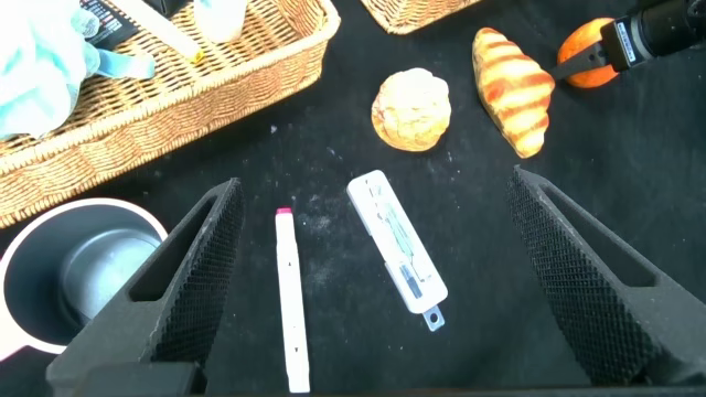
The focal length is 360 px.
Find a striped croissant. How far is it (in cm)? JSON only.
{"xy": [515, 86], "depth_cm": 36.6}
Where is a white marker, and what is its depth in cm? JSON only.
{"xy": [288, 255], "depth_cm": 27.6}
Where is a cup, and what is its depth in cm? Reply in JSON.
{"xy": [82, 248], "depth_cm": 24.6}
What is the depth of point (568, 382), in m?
0.31
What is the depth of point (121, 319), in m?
0.07
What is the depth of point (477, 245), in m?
0.34
